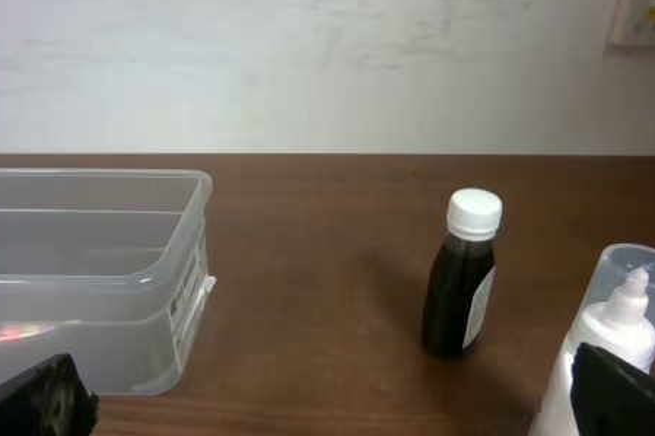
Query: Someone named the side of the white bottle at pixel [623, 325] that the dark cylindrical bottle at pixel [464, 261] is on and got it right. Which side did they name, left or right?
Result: left
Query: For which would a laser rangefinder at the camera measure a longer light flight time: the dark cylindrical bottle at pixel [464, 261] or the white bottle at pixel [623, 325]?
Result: the dark cylindrical bottle
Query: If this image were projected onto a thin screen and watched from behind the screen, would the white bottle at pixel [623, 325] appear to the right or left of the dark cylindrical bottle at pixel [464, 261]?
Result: left
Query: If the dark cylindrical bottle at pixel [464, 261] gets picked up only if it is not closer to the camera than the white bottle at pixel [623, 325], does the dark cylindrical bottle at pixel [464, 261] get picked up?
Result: yes
